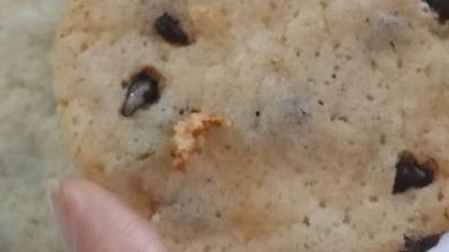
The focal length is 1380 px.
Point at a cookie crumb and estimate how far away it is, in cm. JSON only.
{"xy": [193, 136], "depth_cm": 21.4}
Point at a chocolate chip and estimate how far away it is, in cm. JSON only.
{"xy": [140, 91], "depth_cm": 22.0}
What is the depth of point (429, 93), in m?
0.221
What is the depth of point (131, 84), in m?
0.221
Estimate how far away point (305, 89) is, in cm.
22.2
